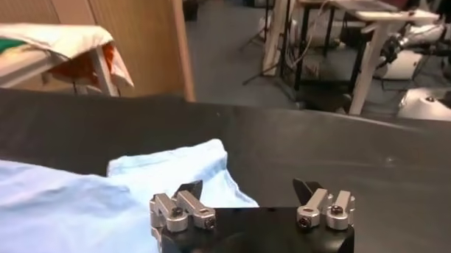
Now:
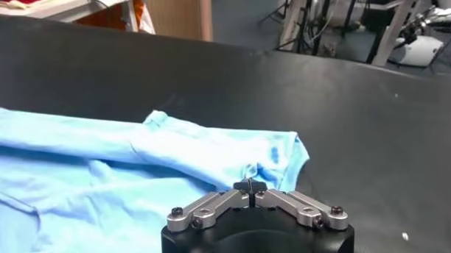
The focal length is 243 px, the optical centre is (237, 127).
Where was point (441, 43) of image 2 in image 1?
[420, 56]
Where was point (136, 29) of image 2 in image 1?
[108, 75]
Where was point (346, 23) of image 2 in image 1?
[326, 42]
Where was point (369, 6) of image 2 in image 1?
[346, 24]
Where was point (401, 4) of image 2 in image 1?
[377, 28]
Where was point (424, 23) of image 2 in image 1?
[402, 42]
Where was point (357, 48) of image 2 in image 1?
[340, 66]
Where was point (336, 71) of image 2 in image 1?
[317, 131]
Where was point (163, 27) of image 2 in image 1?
[142, 64]
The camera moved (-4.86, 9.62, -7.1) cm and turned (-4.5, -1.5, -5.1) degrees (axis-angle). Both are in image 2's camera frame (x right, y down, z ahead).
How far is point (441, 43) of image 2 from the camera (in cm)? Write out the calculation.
In image 1: (420, 56)
Lens distortion: small
Without the rotation = (420, 56) rotated by (4.5, 1.5, 5.1) degrees = (442, 51)
Shift in y = 51 - 43 = 8 px, too small to triangulate
Depth ≈ 221.8 cm
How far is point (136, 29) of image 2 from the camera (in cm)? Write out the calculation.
In image 1: (108, 75)
Lens distortion: small
Without the rotation = (108, 75) rotated by (4.5, 1.5, 5.1) degrees = (119, 44)
Shift in x = 119 - 136 = -17 px
Pixels from centre = 119 - 237 = -118 px
Depth = (focal length × move right - pixels from centre × move ahead) / shift = (243 × (-4.86) - (-118) × (-7.1)) / (-17) = (-1180.98 - 837.8) / (-17) = -2018.78 / (-17) = 118.8 cm
